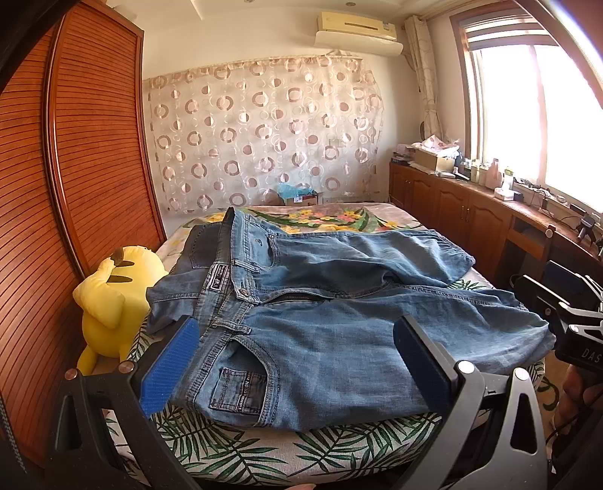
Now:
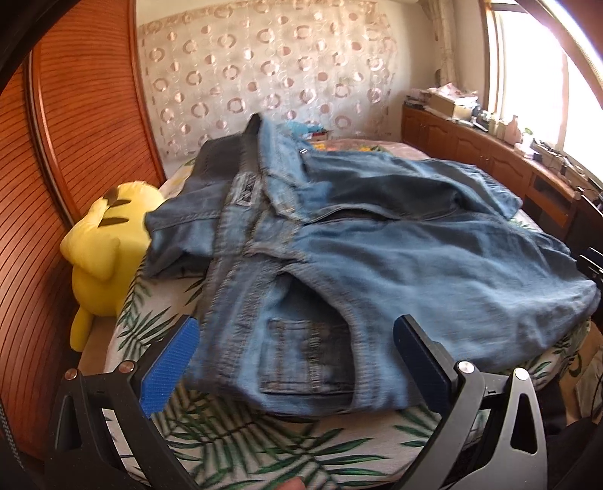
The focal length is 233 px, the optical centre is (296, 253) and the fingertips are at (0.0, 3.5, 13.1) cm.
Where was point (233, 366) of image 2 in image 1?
[196, 391]
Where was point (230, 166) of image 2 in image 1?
[211, 251]
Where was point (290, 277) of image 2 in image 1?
[237, 343]
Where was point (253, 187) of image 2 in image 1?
[222, 276]
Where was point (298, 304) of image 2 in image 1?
[241, 360]
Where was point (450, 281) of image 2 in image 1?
[361, 348]
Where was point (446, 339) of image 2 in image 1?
[336, 390]
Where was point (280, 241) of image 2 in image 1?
[235, 318]
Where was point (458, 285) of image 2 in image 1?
[368, 351]
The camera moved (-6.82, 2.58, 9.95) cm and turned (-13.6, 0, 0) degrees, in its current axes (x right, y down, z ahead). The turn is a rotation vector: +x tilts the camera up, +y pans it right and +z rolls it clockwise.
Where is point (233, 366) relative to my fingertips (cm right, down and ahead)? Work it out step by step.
In image 1: (196, 391)
Lens distortion: too large to triangulate
Depth by eye ≈ 13.2 cm
Right of the camera ≈ -4.0 cm
Down from the camera ≈ 7.1 cm
From the fingertips = (right, down, depth) - fingertips = (-4.0, 7.1, 13.2) - (0.0, 3.5, 13.1) = (-4.0, 3.6, 0.1) cm
Is that point where the fingertips would close? no
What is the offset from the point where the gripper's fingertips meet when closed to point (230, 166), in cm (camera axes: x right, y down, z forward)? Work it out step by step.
In image 1: (211, 251)
Lens distortion: too large to triangulate
Depth by eye ≈ 31.7 cm
Right of the camera ≈ -9.7 cm
Down from the camera ≈ -12.9 cm
From the fingertips = (right, down, depth) - fingertips = (-9.7, -12.9, 31.7) - (0.0, 3.5, 13.1) = (-9.7, -16.4, 18.6) cm
Is that point where the fingertips would close? no
